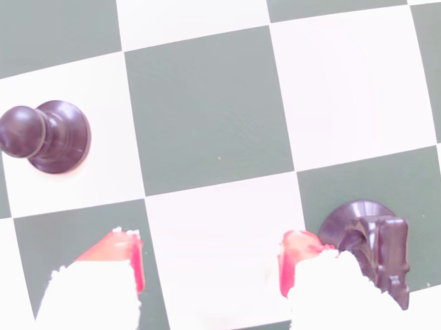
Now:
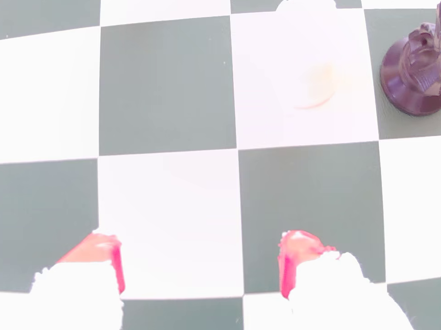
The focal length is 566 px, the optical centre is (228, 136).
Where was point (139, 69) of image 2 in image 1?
[62, 264]
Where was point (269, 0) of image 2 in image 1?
[186, 174]
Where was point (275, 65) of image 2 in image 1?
[202, 250]
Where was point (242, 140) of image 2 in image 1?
out of view
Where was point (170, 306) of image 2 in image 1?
out of view
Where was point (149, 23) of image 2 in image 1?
[62, 212]
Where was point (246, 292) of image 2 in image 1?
out of view
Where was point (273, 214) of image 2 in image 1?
out of view
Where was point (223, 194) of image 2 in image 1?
out of view
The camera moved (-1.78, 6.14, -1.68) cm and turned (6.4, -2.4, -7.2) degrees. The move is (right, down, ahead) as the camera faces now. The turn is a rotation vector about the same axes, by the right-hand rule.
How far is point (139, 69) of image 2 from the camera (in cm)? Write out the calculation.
In image 1: (62, 264)
Lens distortion: too large to triangulate
Depth ≈ 15.1 cm
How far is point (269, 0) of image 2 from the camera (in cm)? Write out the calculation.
In image 1: (186, 174)
Lens distortion: too large to triangulate
Depth ≈ 15.3 cm
